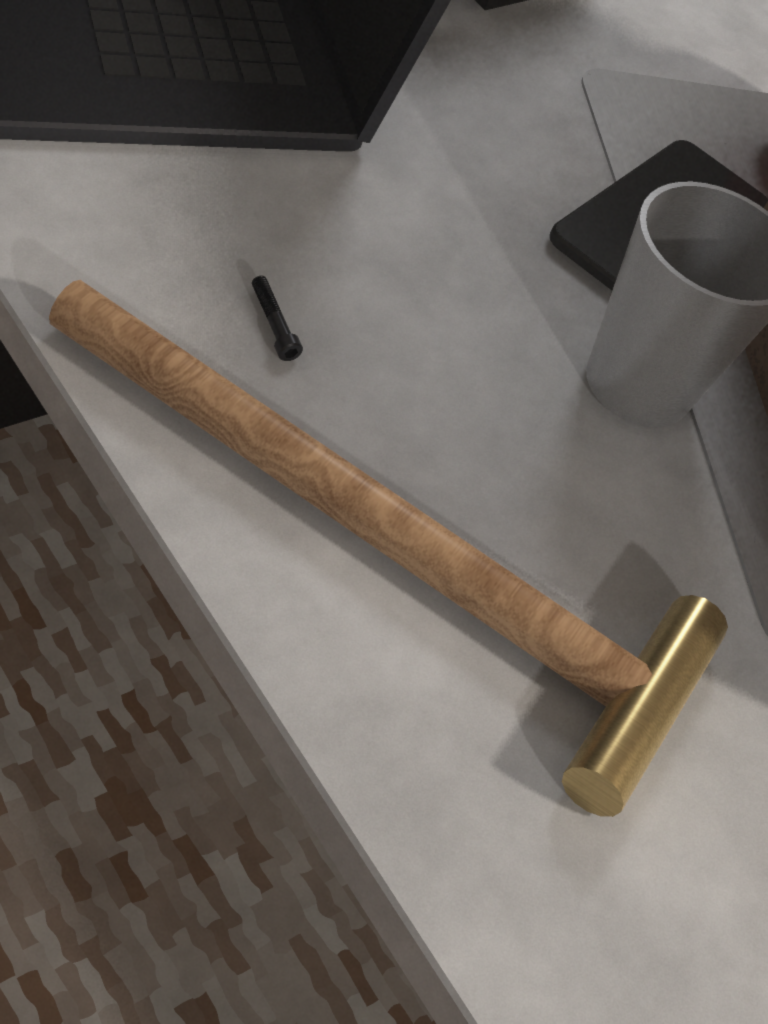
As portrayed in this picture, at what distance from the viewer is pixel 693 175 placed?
0.862m

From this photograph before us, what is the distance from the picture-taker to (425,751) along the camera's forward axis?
0.593m

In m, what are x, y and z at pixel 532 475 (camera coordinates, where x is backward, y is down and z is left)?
(-0.699, -0.017, -0.070)

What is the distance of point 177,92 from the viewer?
783mm

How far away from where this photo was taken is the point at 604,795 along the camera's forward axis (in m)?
0.583

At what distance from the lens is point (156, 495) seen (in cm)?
63.5

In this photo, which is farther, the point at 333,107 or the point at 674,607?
the point at 333,107

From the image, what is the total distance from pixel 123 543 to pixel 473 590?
3.160ft

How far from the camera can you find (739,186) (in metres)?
0.868

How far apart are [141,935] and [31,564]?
40.1cm

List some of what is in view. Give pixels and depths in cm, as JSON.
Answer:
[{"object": "bolt", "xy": [277, 321], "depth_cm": 70.3}, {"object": "cup", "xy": [674, 316], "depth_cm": 67.0}]

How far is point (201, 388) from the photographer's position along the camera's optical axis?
2.119 feet

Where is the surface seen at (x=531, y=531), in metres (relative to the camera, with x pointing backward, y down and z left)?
(-0.678, 0.009, -0.068)

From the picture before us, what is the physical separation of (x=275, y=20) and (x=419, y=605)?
39.1 cm

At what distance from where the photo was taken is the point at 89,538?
5.012 ft

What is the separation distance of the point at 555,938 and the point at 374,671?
128 mm

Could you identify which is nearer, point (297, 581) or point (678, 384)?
point (297, 581)

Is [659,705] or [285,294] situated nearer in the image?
[659,705]
